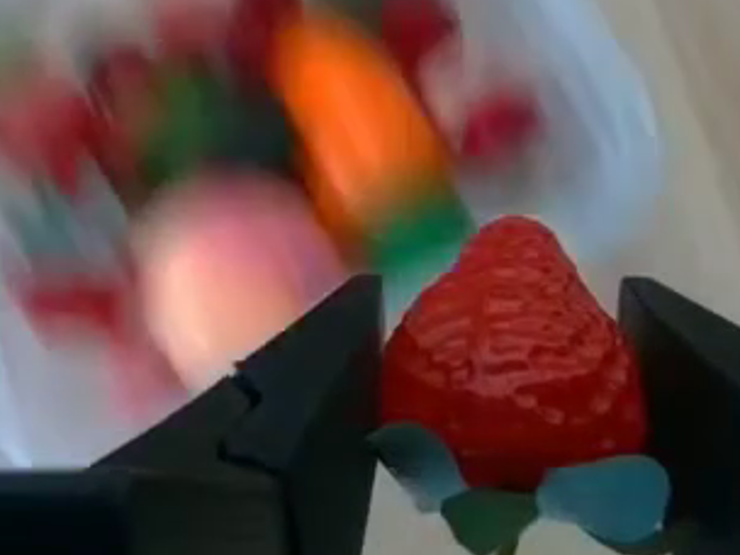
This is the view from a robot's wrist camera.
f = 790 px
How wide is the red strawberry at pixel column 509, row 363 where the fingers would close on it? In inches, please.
It measures about 0.9 in.
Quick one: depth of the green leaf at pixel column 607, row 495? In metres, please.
The camera is 0.077 m from the green leaf at pixel column 607, row 495.
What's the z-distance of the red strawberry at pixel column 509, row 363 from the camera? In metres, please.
Somewhere near 0.081 m.
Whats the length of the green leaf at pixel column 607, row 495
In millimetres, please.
I'd guess 13 mm.
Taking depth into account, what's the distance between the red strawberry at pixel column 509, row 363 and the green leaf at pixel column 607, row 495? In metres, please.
Estimated: 0.016 m.
